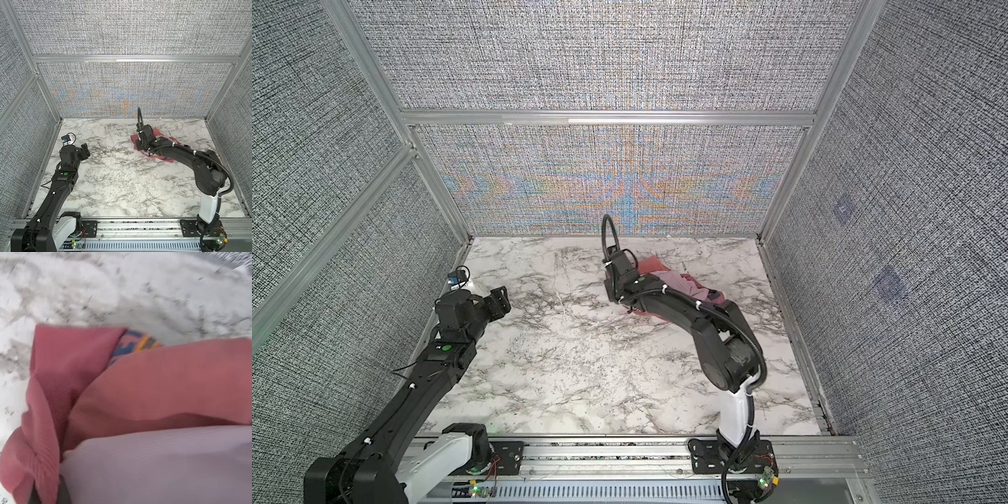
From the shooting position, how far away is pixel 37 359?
187 millimetres

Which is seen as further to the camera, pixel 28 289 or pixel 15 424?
pixel 28 289

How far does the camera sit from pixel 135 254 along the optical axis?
0.295m

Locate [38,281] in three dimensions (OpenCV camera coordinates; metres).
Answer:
(-0.104, -0.112, 0.229)

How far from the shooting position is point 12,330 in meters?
0.201

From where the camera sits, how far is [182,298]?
0.302 metres

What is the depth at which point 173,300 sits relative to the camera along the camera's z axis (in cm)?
29.5

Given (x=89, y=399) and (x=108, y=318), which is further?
(x=108, y=318)

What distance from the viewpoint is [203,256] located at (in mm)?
339

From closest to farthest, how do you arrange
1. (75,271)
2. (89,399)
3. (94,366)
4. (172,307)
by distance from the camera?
(89,399)
(94,366)
(75,271)
(172,307)

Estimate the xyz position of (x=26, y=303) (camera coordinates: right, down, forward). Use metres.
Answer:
(-0.115, -0.083, 0.216)

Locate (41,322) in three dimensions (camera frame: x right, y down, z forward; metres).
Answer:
(-0.095, -0.061, 0.218)

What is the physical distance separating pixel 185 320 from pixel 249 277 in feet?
0.411

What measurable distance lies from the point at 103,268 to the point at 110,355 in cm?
13.4

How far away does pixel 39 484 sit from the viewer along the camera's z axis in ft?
0.251

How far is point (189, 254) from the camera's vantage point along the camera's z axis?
332 millimetres

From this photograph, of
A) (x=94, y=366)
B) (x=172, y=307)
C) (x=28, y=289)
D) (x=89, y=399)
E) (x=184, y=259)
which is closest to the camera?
(x=89, y=399)

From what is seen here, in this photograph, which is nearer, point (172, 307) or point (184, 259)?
point (172, 307)

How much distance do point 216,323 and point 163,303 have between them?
0.070m

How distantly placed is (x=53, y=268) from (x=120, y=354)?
0.488 ft

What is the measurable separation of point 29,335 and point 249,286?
0.993ft

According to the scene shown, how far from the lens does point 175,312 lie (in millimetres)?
291
